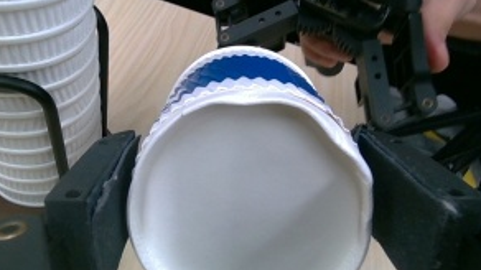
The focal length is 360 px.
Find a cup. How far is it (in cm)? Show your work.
Pixel: (249, 201)
Opposite edges: (149, 135), (365, 253)
Apparent size = sqrt((365 - 149)**2 + (253 - 135)**2) = 246 px
Actual size ~ 5.7 cm
Distance = focal length * actual size / apparent size = 360 * 5.7 / 246 = 8.3 cm
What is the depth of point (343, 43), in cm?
20.1
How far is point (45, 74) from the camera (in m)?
0.166
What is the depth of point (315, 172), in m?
0.079
